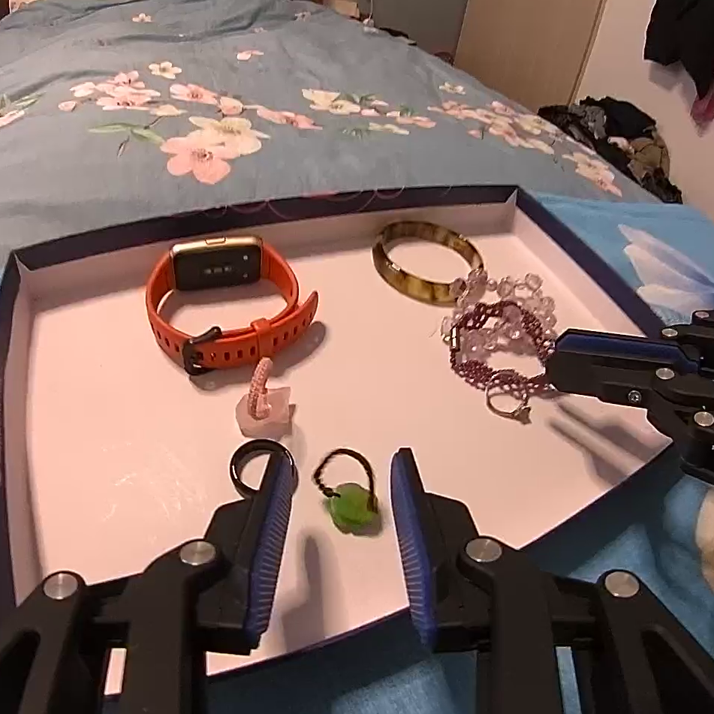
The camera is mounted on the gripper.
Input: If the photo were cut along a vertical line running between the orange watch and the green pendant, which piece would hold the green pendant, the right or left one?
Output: Right
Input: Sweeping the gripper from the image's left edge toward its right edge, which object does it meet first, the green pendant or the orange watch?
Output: The orange watch
